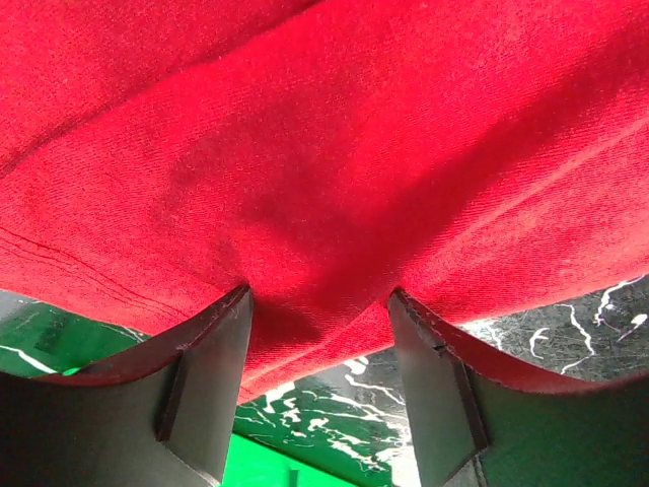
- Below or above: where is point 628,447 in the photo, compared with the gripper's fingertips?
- below
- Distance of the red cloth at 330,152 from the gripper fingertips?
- 6.4 centimetres
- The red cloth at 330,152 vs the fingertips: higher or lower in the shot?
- higher
